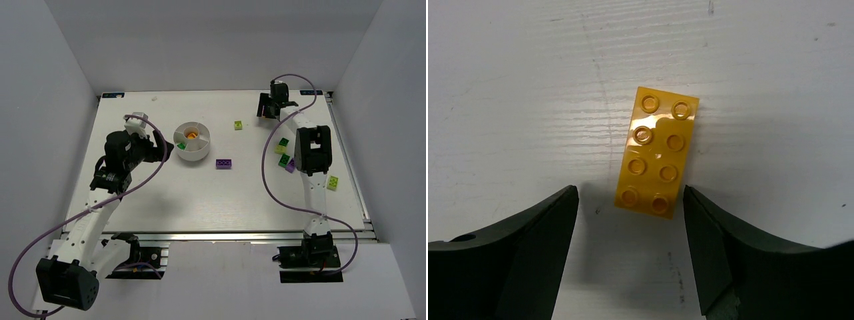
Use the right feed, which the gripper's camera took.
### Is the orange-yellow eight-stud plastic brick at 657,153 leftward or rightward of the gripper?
right

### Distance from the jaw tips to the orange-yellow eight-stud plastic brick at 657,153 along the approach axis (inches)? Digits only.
0.3

